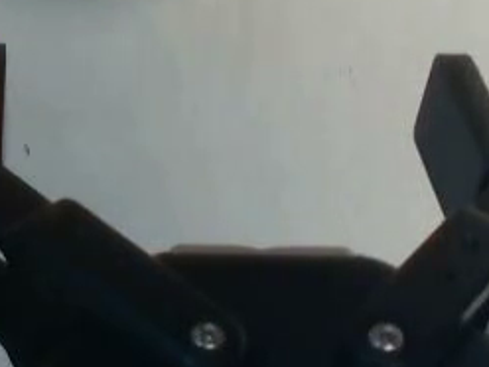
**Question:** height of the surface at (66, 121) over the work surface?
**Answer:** 0cm.

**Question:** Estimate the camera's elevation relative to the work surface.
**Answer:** 41cm.

